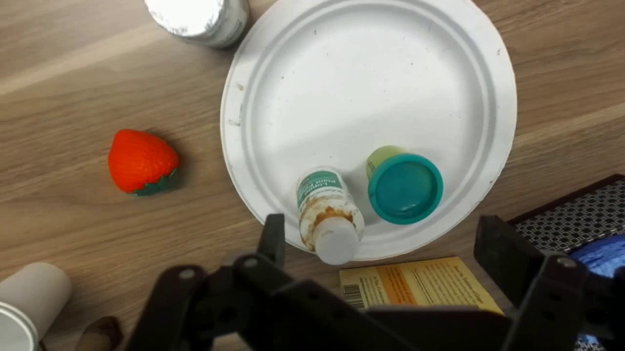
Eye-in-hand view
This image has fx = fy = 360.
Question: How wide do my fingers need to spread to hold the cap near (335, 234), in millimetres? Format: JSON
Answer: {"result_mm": 26}

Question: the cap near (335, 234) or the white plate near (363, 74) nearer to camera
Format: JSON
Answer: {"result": "cap"}

